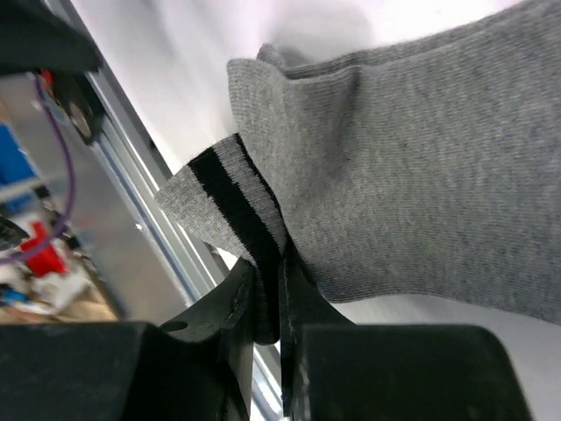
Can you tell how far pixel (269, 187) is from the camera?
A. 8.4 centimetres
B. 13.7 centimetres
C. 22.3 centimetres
B
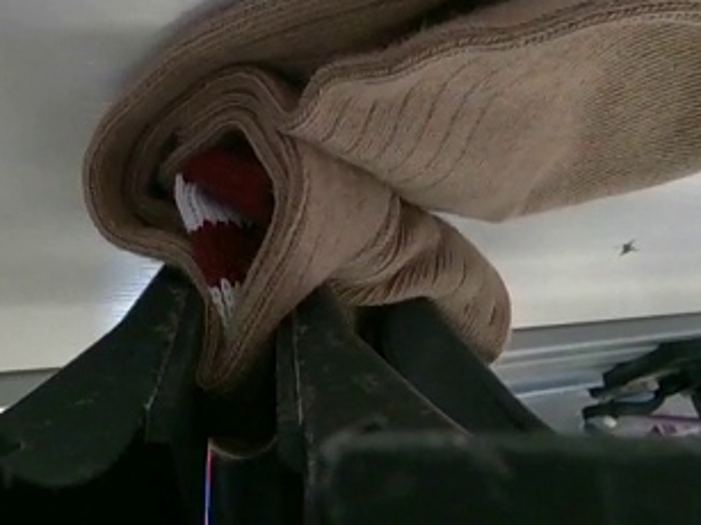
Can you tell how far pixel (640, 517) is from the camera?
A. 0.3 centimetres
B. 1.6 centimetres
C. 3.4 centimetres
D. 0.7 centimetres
C
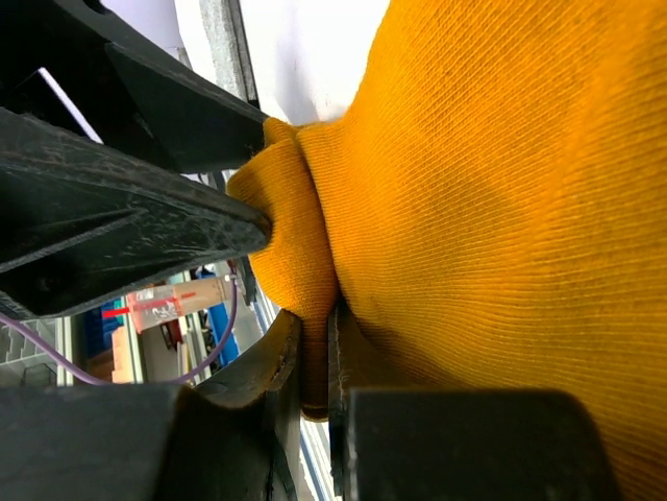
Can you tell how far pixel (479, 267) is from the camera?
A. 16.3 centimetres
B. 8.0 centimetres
B
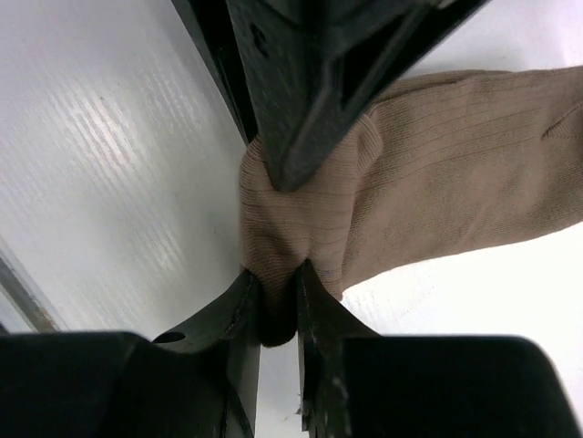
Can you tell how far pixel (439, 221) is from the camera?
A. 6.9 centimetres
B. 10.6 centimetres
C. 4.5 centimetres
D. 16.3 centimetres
D
